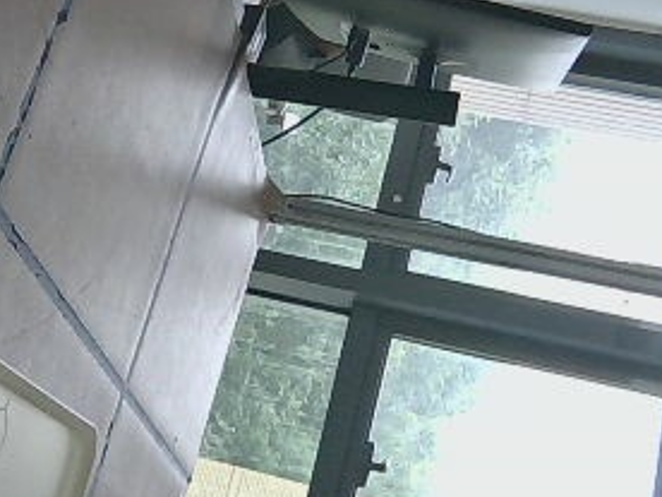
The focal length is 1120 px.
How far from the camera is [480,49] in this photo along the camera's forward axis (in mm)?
1208

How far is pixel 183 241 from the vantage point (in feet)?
3.690

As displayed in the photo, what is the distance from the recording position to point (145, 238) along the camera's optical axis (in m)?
0.991

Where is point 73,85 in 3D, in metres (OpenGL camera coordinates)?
(-0.176, 0.112, -0.750)

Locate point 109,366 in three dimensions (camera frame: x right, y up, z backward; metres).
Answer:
(-0.193, -0.103, -0.962)

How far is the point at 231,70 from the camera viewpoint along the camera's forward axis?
3.862 feet

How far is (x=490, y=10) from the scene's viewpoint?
105.3 cm

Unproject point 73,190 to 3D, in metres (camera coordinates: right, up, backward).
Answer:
(-0.185, 0.041, -0.790)

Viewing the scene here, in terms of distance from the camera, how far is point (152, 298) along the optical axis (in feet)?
3.465

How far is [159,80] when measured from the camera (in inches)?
36.89

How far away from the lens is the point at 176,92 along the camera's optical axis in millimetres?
992

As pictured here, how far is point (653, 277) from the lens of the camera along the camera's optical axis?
1.446 metres
